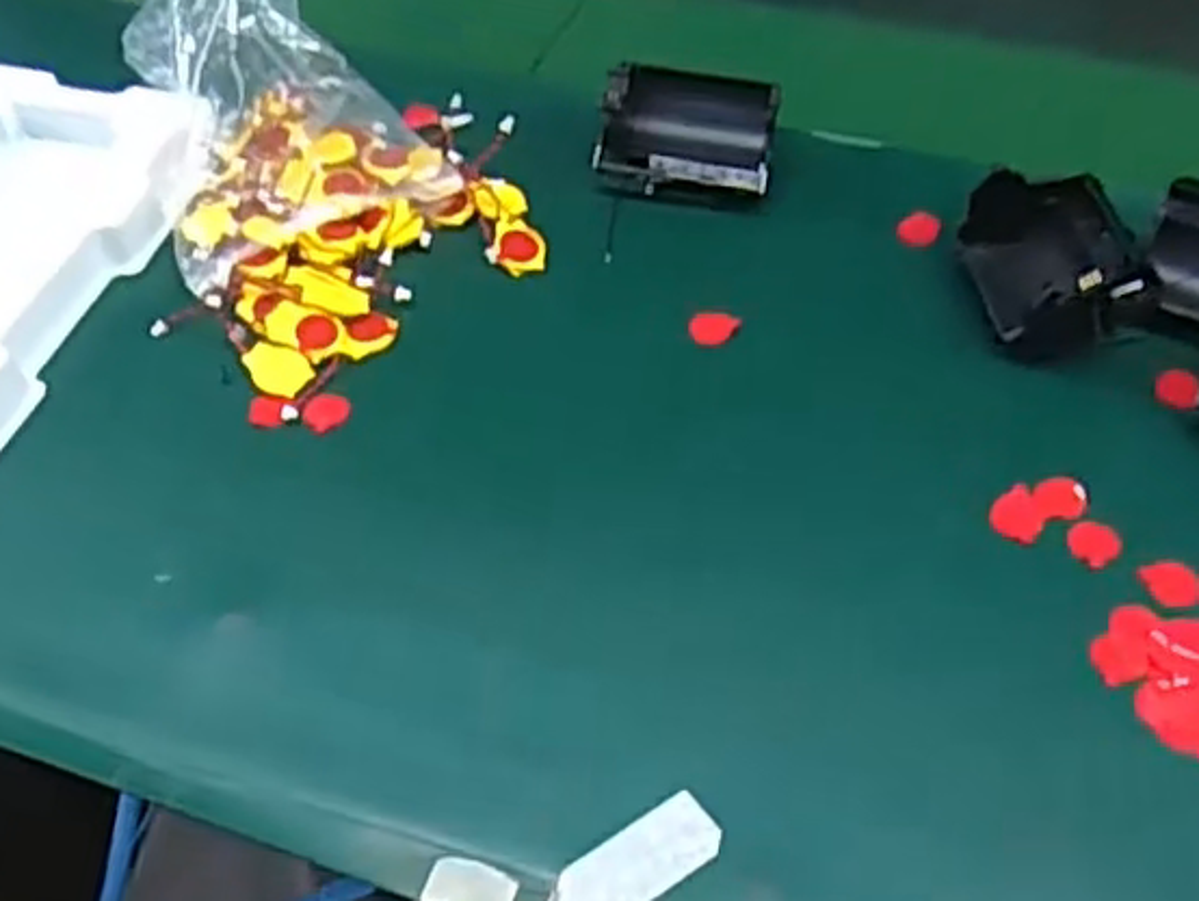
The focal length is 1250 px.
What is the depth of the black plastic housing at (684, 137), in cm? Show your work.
Endpoints: (601, 126), (776, 126)
Actual size ≈ 7.2 cm
Size in the image = 776 - 601 = 175 px
Depth = focal length × actual size / size in the image = 1250 × 7.2 / 175 = 51.4 cm
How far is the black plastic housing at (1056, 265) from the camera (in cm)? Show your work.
Endpoints: (999, 168), (1089, 347)
Actual size ≈ 7.5 cm
Size in the image = √((1089 - 999)² + (347 - 168)²) = 200 px
Depth = focal length × actual size / size in the image = 1250 × 7.5 / 200 = 46.9 cm
